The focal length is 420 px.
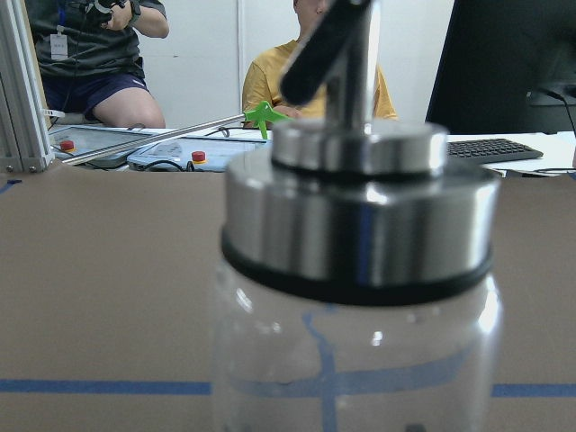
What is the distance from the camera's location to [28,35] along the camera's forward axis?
548mm

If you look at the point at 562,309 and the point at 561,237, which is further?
the point at 561,237

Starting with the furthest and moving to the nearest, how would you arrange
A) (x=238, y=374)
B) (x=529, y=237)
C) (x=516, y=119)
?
(x=516, y=119) → (x=529, y=237) → (x=238, y=374)

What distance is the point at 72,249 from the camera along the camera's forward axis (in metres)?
0.412

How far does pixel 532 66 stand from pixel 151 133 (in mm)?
871

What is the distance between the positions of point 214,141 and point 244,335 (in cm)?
84.0

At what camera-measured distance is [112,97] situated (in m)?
1.440

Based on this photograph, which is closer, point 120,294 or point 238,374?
point 238,374

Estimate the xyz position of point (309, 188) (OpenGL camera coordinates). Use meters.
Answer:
(0.015, 0.019, -0.305)

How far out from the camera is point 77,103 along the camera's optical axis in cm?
152.2

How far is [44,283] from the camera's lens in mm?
358

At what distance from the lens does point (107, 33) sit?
150.3cm

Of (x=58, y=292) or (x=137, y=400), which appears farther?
(x=58, y=292)

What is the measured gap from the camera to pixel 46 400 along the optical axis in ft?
0.816

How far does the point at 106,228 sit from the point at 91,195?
0.349 feet

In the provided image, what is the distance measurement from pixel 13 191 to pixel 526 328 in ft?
1.949

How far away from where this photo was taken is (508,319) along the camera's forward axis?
0.328 meters

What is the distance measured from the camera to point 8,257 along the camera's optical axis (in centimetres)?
39.5

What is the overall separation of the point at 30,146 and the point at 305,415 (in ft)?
1.787

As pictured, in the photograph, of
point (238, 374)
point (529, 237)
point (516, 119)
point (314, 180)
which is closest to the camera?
point (238, 374)

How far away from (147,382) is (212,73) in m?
2.320

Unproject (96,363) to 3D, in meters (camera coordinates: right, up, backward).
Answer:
(-0.128, -0.099, -0.277)

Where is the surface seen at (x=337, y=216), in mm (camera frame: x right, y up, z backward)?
(34, -1, -289)
